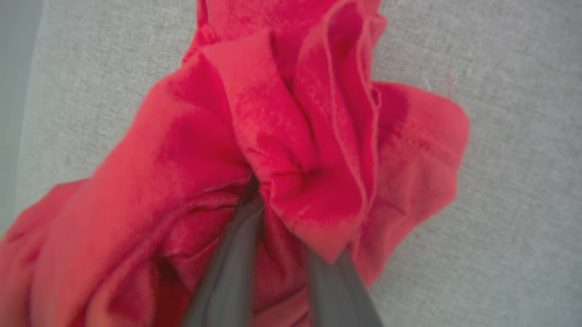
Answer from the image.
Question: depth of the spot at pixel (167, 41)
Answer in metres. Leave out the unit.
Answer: 0.110

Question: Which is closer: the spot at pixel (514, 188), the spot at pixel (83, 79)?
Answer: spot at pixel (514, 188)

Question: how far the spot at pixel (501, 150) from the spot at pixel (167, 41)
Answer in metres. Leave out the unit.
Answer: 0.167

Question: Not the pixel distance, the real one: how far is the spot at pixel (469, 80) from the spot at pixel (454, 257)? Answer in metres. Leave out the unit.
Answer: 0.084

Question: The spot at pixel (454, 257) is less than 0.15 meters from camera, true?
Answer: Yes.

